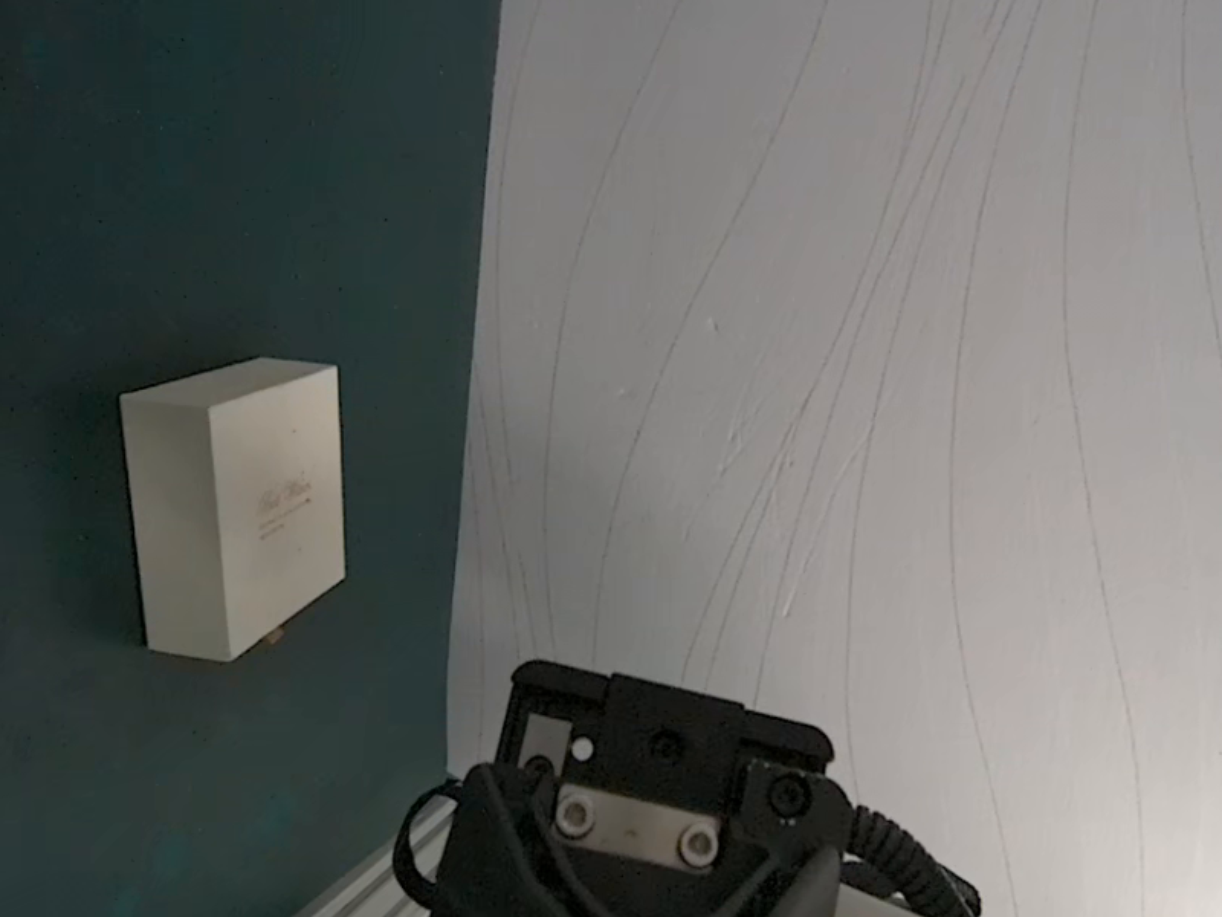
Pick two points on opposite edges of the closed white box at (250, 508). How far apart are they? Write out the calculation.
Physical span ≈ 8.6 cm
Endpoints: (132, 522), (343, 498)
Span in the image = √((343 − 132)² + (522 − 498)²) = 212 px
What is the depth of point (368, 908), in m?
0.612
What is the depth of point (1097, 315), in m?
0.665
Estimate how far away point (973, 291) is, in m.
0.674
